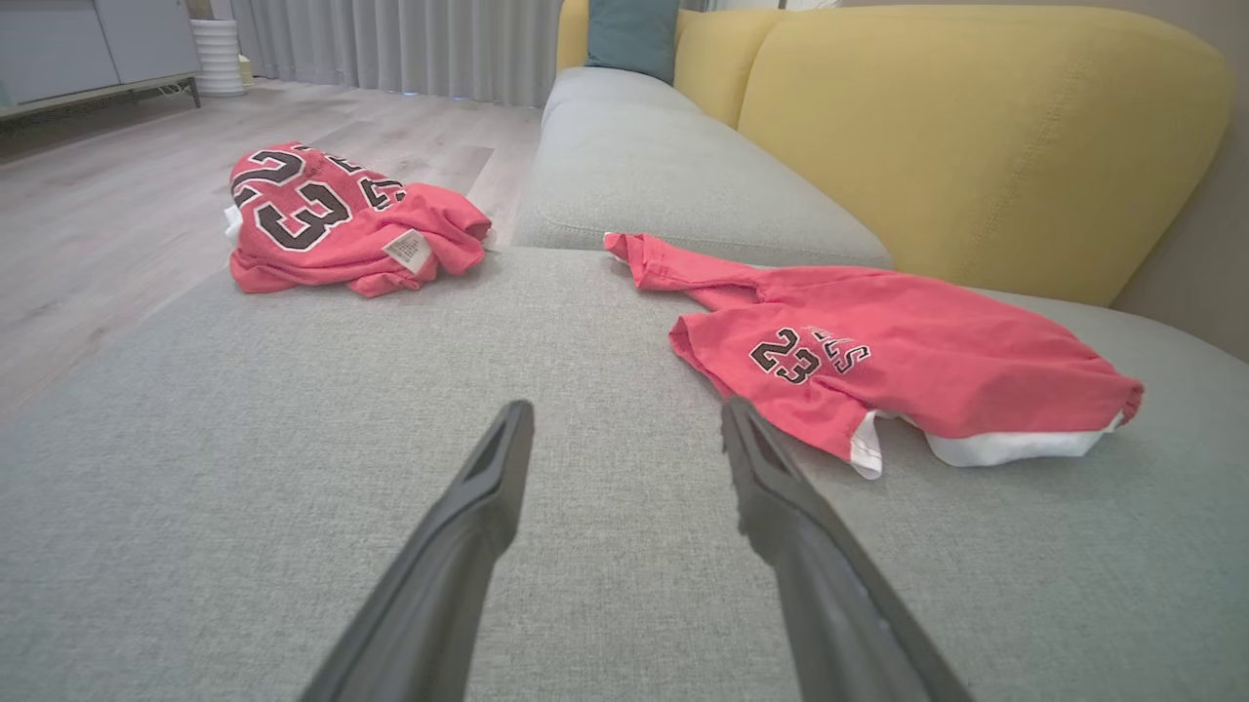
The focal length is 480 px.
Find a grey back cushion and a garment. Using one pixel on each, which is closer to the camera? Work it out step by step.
Grey back cushion: pixel (630, 40), depth ≈ 239.4 cm
Garment: pixel (332, 215), depth ≈ 37.8 cm
Comparison: 37.8 < 239.4
Closer: garment
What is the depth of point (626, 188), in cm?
69.4
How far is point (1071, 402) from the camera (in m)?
0.253
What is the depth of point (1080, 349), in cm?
29.7
